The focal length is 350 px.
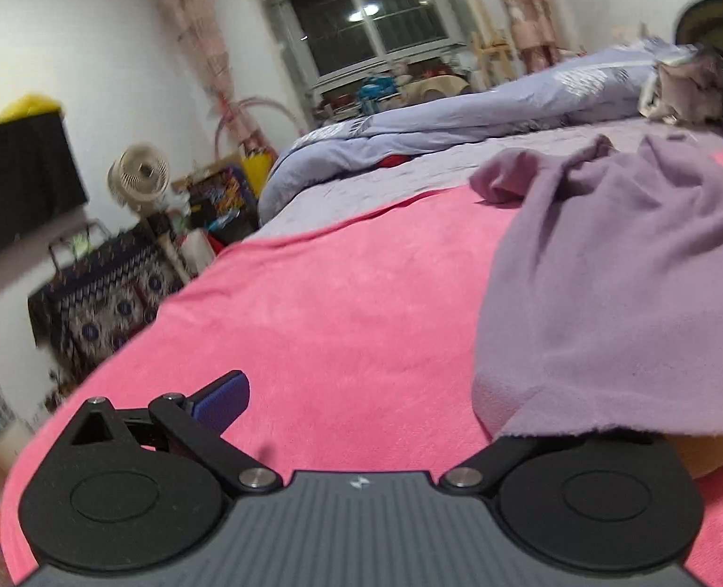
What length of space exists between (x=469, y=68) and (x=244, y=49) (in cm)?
163.7

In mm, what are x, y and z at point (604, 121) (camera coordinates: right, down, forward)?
(779, -552, 827)

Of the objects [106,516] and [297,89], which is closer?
[106,516]

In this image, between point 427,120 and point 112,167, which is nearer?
point 427,120

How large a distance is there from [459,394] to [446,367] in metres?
0.022

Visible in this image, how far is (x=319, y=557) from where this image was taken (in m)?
0.041

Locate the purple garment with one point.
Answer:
(610, 288)

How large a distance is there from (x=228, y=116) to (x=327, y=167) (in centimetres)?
172.8

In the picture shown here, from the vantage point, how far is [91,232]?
125.1 cm

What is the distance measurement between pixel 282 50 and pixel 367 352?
288.0cm

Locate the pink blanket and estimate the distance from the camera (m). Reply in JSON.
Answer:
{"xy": [338, 316], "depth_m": 0.270}

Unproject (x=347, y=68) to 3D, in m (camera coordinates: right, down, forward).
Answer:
(-0.124, -2.002, 2.674)

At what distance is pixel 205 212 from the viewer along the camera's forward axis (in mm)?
1706

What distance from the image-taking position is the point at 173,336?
0.322 metres

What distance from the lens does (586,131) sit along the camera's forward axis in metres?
0.760

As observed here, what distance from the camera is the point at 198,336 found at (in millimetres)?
308

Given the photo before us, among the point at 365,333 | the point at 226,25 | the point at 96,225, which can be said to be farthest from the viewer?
the point at 226,25

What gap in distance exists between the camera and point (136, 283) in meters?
1.211

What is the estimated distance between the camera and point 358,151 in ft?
3.245
